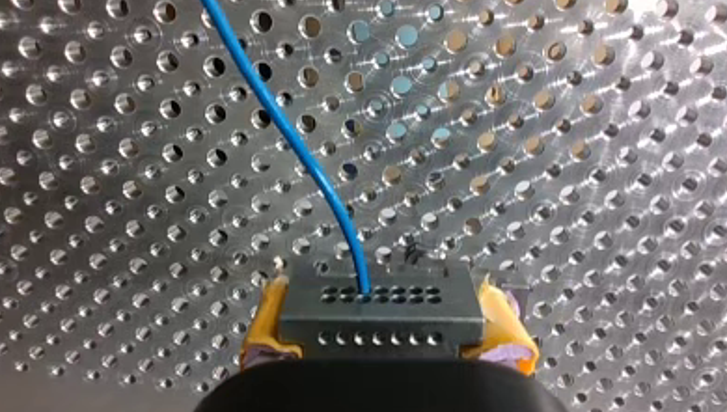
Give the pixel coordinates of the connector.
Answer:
[381, 310]

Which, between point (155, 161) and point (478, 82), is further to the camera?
point (155, 161)

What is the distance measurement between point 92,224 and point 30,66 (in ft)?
0.249

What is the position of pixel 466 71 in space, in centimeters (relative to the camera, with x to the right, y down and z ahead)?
(4.3, -5.6, 23.6)

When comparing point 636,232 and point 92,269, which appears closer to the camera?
point 636,232

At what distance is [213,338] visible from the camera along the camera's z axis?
294 millimetres

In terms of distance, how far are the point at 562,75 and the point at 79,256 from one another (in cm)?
24.2

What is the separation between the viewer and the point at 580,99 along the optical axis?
236 millimetres

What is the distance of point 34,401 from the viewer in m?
0.318

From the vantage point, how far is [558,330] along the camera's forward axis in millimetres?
279

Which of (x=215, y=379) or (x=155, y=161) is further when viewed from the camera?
(x=215, y=379)

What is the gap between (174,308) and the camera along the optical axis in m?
0.289

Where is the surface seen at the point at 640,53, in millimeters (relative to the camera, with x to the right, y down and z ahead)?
(112, -62, 228)

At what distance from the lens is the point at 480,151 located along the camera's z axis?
0.248 meters

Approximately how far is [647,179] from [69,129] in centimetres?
26.0

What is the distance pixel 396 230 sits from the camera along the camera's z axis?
0.264m

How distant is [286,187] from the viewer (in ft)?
0.870
